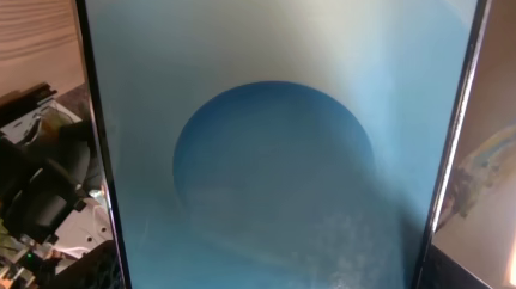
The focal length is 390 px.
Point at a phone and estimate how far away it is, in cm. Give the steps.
Location: (281, 35)
Opposite edges: (96, 129), (457, 129)
Size in the image = 457 - 96 = 361 px
Real size ~ 6.9 cm
Depth = focal length * real size / size in the image = 390 * 6.9 / 361 = 7.5 cm
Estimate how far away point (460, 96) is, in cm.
7.2
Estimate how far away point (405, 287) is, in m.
0.089
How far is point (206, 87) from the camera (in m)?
0.072
